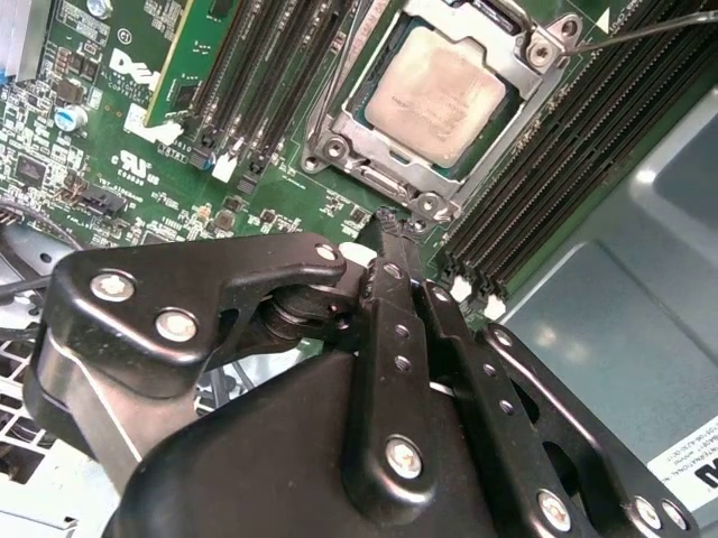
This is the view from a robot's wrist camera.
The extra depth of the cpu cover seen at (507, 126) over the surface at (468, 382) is 9.0 cm.
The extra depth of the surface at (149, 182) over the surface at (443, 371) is 9.3 cm.
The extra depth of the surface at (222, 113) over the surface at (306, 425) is 10.6 cm.
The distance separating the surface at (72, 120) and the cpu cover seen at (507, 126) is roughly 17.1 cm.
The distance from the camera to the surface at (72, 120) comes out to 17.1 cm.
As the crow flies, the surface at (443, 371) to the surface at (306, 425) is 4.2 cm.
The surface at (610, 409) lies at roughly 15.1 cm from the camera.
